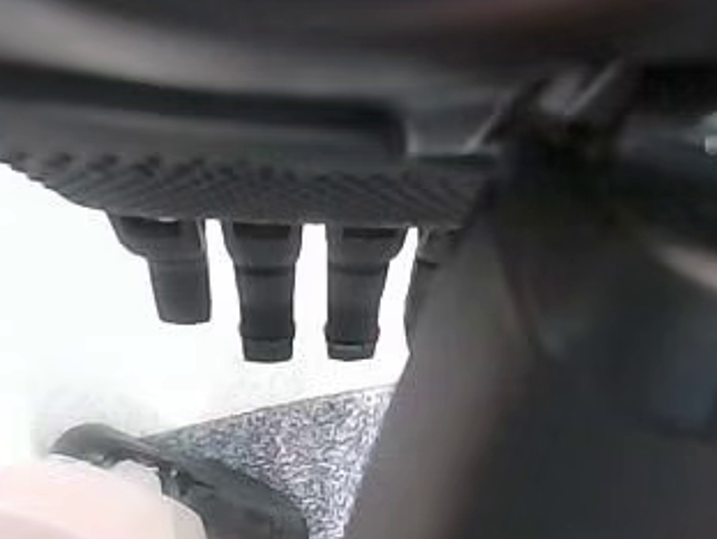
For this image, is pixel (x=448, y=480) less than 9cm away from the camera? Answer yes or no. Answer: yes
What is the true 3D distance from pixel (x=630, y=256) to pixel (x=111, y=153), in cm? A rough figure will do. Answer: 5cm
Estimate the distance that separates pixel (x=448, y=480) and pixel (x=715, y=77). I need it in cm. A rough figure will do. Answer: 4cm
the depth at pixel (x=390, y=466), in cm? A rough figure will do. Answer: 8cm
